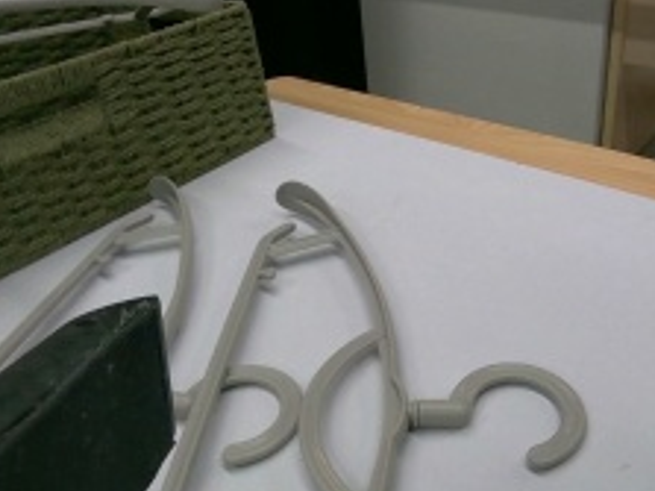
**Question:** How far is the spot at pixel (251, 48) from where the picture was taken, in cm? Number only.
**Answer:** 56.3

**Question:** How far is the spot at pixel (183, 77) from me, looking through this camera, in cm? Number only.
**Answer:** 52.7

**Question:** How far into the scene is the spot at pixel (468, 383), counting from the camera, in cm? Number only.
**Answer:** 31.0

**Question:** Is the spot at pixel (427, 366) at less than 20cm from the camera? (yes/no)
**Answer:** no

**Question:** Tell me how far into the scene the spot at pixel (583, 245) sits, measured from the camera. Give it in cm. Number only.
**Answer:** 39.2

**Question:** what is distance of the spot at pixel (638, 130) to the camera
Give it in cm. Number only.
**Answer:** 161.8

